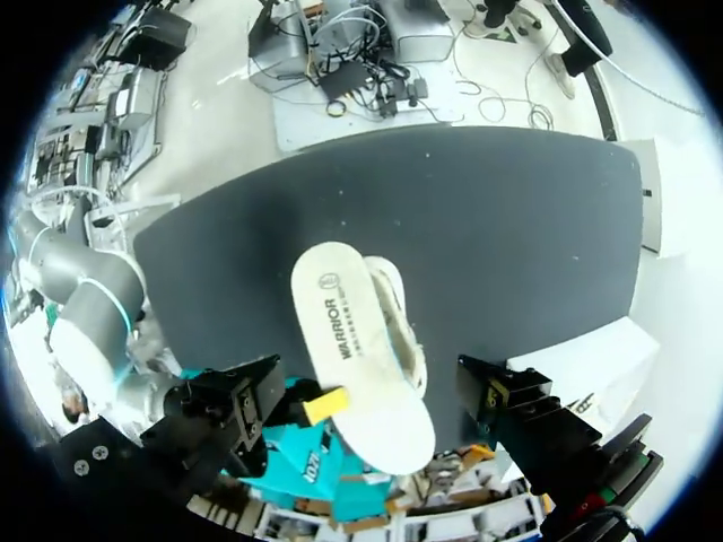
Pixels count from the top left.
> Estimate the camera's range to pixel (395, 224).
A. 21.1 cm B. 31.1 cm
B
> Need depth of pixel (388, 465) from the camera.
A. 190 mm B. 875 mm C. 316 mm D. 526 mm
A
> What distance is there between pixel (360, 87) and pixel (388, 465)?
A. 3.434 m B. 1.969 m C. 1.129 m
C
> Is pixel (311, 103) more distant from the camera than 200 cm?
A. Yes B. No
B
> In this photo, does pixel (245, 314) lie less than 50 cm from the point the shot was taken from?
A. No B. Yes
B
